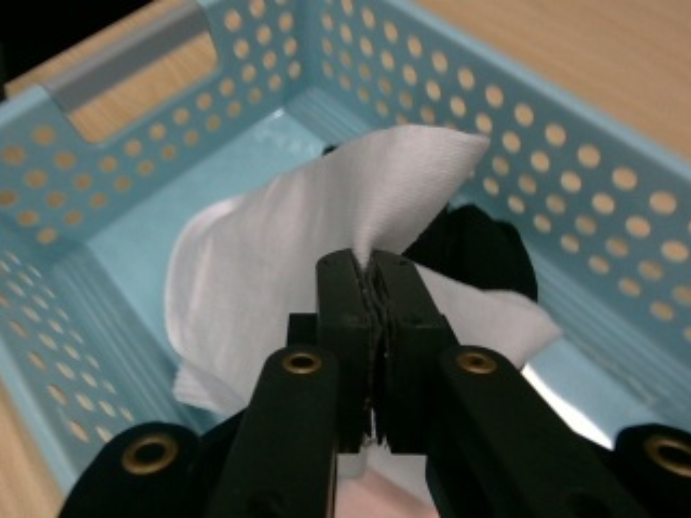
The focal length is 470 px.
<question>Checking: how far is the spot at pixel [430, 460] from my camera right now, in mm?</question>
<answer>Roughly 77 mm</answer>
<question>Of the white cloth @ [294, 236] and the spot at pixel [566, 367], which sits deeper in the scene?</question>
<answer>The spot at pixel [566, 367]</answer>
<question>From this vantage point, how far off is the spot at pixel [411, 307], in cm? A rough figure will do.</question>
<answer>Roughly 8 cm</answer>
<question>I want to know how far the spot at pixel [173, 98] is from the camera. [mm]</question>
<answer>Roughly 232 mm</answer>
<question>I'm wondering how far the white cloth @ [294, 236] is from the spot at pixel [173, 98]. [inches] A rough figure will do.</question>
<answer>Roughly 5 in</answer>
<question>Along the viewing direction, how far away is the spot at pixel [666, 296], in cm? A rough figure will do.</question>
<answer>Roughly 20 cm</answer>
